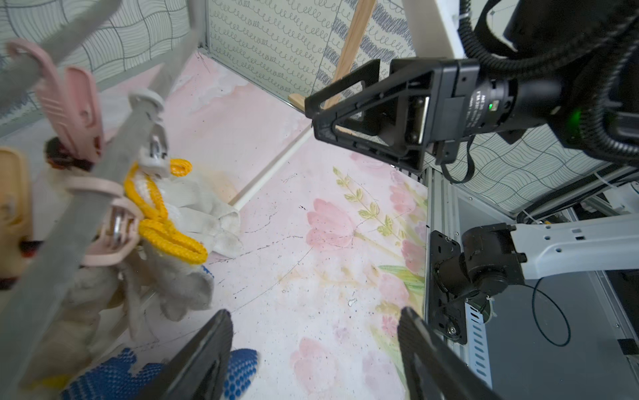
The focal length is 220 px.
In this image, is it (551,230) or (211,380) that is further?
(551,230)

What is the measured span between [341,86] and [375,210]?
1.074 feet

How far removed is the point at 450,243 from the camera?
1.644ft

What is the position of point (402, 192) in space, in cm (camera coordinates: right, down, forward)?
(21.6, -0.4, 55.4)

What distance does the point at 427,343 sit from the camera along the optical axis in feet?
0.240

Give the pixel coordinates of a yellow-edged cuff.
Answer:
(173, 242)

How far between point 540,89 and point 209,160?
0.444 meters

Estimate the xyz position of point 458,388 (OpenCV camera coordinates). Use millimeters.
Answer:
(37, 47, 58)

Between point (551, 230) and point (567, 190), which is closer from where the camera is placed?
point (551, 230)

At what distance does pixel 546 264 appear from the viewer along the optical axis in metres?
0.308

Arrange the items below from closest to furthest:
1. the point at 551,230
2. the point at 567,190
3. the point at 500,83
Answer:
1. the point at 500,83
2. the point at 551,230
3. the point at 567,190

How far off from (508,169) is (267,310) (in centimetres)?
66.0

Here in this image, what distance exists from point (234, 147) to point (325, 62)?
0.310 meters

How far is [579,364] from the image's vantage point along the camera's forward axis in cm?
44.8

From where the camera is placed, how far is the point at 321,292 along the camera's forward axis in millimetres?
360

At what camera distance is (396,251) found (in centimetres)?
45.2

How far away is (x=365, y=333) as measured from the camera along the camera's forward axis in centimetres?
35.0

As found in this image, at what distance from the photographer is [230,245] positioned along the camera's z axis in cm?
32.9
